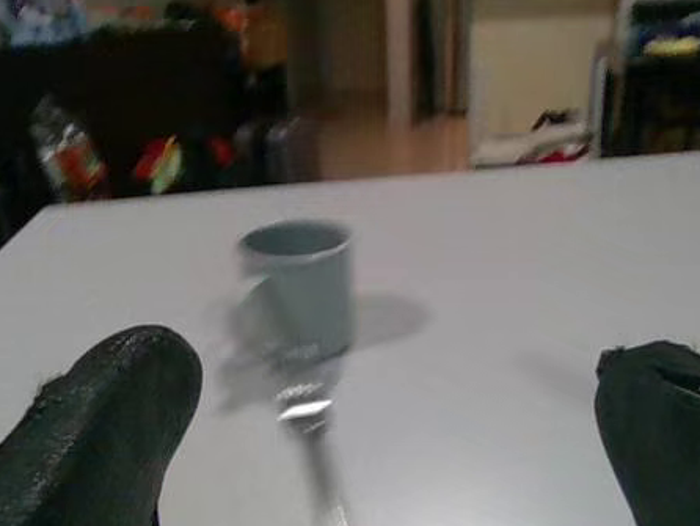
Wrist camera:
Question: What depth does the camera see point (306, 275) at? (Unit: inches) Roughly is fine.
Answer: 16 in.

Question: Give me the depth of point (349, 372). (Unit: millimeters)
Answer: 416 mm.

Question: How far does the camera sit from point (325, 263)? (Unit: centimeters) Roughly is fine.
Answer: 40 cm.

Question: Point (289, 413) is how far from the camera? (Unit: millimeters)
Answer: 379 mm.

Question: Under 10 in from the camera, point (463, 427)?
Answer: No.

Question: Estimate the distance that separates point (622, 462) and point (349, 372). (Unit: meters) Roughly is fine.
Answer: 0.33 m.

